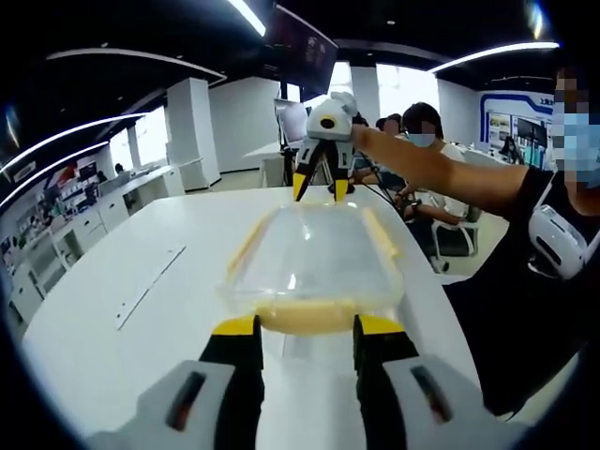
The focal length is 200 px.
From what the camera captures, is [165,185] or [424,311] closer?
[424,311]

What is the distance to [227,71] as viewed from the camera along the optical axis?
333.7 cm

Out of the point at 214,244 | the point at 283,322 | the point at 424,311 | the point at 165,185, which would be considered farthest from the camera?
the point at 165,185

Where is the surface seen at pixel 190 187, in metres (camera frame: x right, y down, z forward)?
(-2.536, -0.821, 3.820)

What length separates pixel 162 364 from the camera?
171 mm

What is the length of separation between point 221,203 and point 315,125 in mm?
532

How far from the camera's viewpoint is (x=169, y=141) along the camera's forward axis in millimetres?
3951

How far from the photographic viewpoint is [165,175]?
226.5cm

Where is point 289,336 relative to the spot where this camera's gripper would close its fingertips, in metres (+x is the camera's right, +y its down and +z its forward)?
(-0.019, 0.100, 0.111)

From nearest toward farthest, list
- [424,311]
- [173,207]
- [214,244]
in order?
1. [424,311]
2. [214,244]
3. [173,207]

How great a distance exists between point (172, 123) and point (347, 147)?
4610mm

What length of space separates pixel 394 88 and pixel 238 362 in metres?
5.34

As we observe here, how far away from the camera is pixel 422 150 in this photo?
355mm

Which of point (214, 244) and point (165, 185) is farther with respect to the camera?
point (165, 185)

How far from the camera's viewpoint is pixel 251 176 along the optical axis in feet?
14.02

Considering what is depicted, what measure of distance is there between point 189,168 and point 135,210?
1561mm

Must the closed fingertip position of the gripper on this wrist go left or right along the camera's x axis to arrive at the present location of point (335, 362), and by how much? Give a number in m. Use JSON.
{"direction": "right", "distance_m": 0.039}

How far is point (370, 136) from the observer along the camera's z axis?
372 millimetres

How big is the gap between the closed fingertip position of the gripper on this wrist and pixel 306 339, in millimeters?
146

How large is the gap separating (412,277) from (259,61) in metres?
0.81

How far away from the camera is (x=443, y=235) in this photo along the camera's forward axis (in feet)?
2.72

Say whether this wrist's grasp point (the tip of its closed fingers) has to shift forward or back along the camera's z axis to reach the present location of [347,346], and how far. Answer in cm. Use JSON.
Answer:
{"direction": "forward", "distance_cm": 9.0}

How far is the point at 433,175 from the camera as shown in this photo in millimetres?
355

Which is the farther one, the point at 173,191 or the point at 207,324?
the point at 173,191

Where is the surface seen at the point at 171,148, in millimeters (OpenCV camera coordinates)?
(-3017, -1699, 3474)

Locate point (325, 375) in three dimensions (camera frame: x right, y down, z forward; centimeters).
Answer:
(2.4, 17.7, 18.1)

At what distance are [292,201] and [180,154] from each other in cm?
417.8
